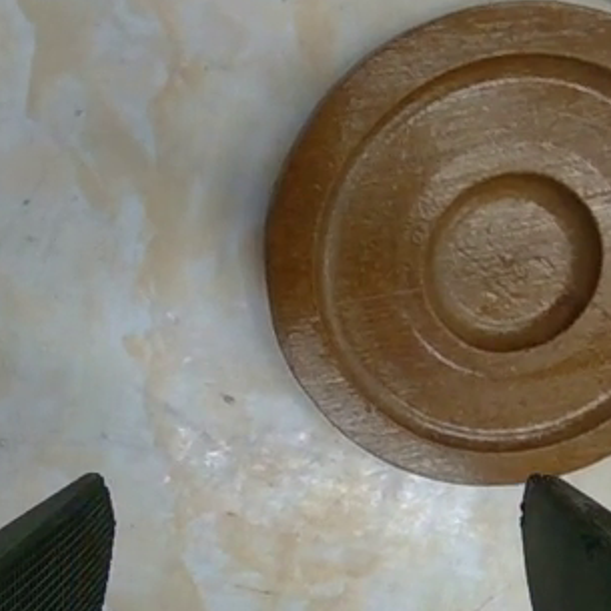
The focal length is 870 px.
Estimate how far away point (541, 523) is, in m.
0.14
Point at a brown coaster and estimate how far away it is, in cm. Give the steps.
Pixel: (511, 215)
Edge pixels: (509, 5), (509, 481)
Span in pixels = 481 - 5 = 476 px
Physical span ≈ 10.8 cm
Depth = focal length * physical span / span in pixels = 870 * 10.8 / 476 = 19.7 cm
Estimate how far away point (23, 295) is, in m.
0.20
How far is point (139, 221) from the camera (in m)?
0.20
